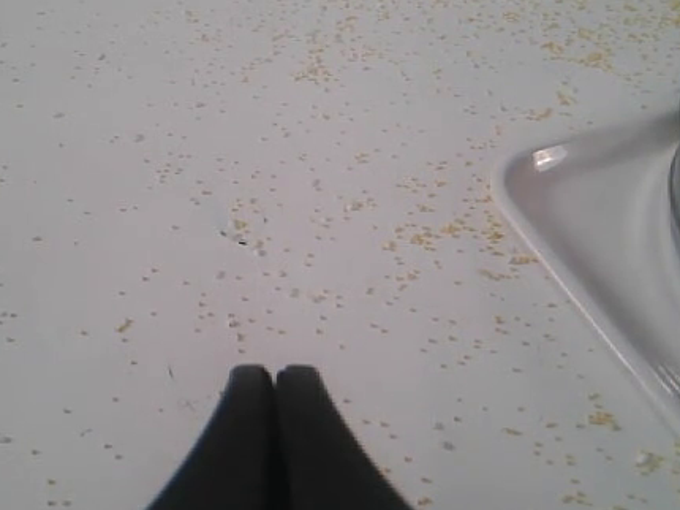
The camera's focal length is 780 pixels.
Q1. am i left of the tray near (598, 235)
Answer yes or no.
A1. yes

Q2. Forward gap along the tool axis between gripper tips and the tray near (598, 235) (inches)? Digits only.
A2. 7.5

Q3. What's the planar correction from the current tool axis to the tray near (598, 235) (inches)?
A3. right: 5.2 and down: 1.8

